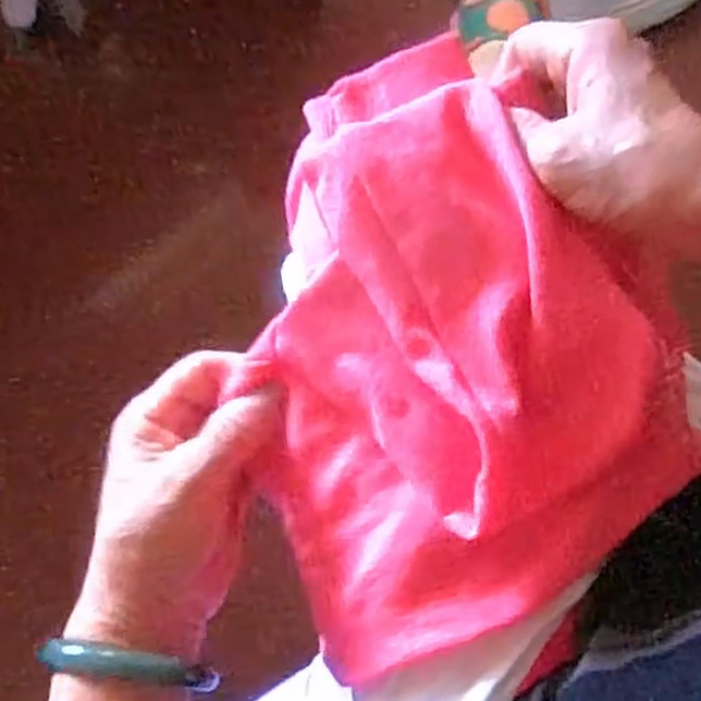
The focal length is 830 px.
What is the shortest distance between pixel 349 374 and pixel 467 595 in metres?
0.099

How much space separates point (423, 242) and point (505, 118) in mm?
58

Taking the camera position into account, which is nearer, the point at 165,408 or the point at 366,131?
the point at 366,131

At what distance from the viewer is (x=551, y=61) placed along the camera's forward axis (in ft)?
1.084

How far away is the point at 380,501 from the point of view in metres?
0.334

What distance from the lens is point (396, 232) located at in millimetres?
327

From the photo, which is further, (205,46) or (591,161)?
(205,46)

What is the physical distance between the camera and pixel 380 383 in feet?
1.087

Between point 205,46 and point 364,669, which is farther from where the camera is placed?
point 205,46

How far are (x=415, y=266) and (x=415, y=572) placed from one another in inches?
4.71

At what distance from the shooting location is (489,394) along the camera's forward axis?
1.014 feet

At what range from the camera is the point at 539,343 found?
317 mm

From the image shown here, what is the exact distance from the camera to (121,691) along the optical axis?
332 mm

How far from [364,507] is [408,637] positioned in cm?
5.5

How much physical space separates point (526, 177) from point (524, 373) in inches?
2.92

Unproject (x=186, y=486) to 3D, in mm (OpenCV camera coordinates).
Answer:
(-64, 55, 340)

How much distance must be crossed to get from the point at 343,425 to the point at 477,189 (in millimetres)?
107

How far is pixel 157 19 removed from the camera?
48.30 inches

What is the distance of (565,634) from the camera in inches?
12.73

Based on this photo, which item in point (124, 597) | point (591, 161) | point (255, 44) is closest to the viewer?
point (591, 161)

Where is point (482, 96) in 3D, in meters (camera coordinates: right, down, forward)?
(0.053, -0.099, 0.338)

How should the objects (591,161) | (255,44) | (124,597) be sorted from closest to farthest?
1. (591,161)
2. (124,597)
3. (255,44)

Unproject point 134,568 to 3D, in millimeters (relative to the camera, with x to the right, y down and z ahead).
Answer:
(-84, 87, 337)
